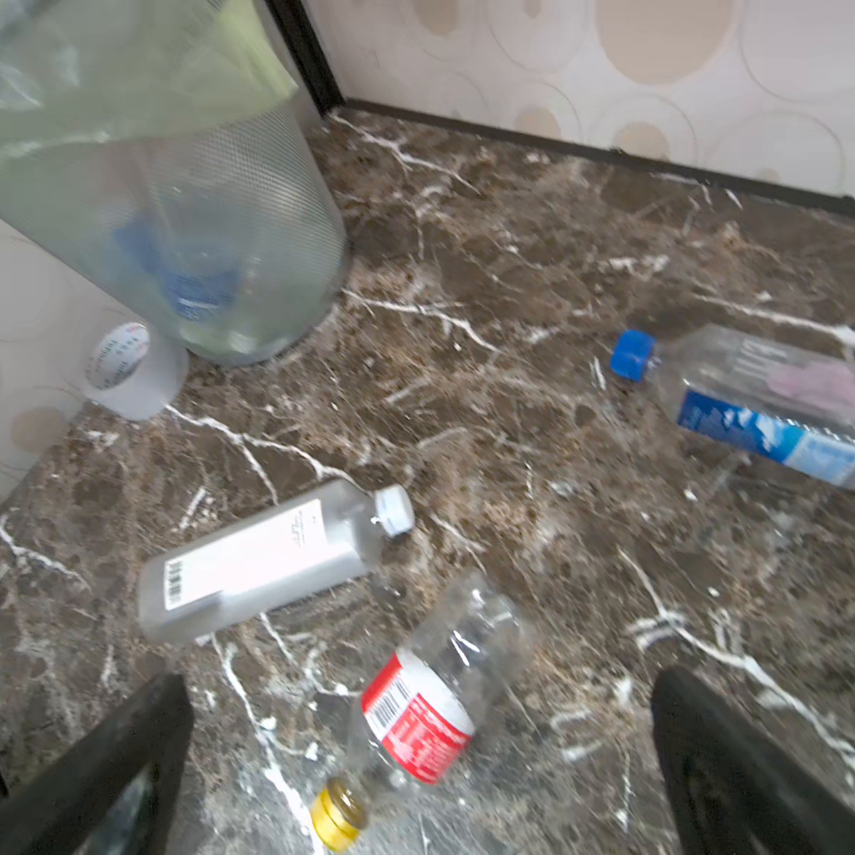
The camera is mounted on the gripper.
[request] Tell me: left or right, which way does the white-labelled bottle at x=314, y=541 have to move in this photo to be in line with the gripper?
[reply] Right
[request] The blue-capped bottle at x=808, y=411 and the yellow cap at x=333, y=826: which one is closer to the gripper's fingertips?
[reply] The yellow cap
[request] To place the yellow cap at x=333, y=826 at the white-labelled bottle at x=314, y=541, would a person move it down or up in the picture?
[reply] Up
